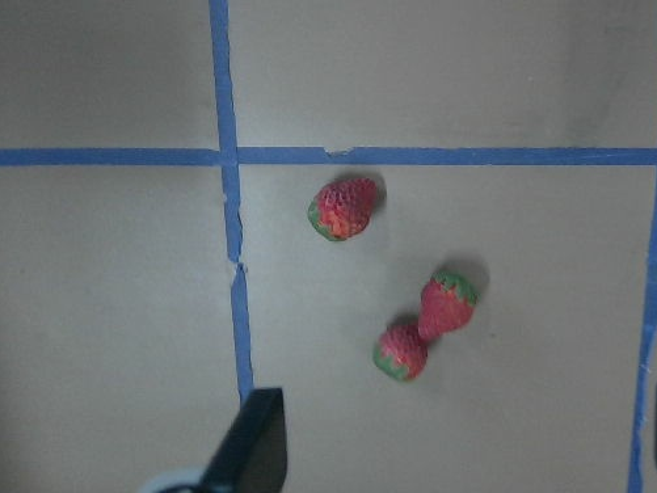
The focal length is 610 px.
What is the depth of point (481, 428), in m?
0.377
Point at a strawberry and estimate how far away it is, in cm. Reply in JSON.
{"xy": [341, 207], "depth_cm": 31.8}
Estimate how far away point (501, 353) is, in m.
0.366
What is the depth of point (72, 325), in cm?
36.9
